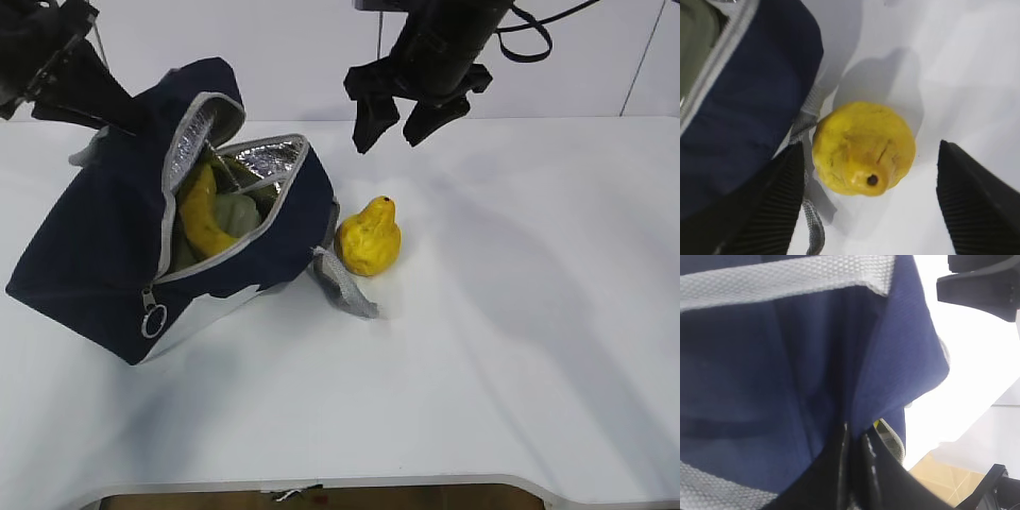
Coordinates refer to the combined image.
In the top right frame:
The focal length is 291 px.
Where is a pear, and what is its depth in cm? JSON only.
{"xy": [863, 147], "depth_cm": 19.5}
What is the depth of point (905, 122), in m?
0.245
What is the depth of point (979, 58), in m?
0.245
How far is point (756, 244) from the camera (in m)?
0.075
